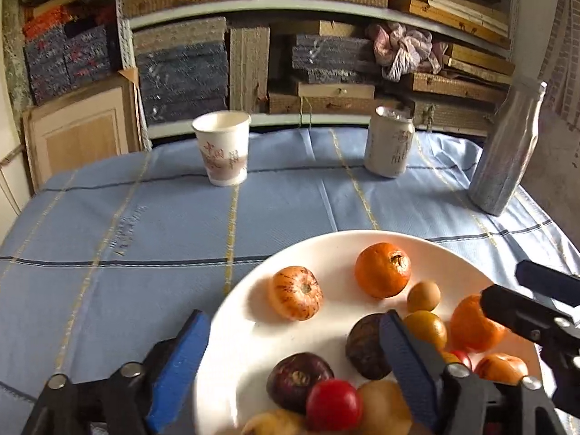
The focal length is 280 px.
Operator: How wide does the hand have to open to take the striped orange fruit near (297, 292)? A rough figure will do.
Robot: Roughly 38 millimeters.
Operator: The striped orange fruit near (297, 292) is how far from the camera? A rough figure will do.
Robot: Roughly 189 millimeters.
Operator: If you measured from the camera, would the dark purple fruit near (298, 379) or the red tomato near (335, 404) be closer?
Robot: The red tomato.
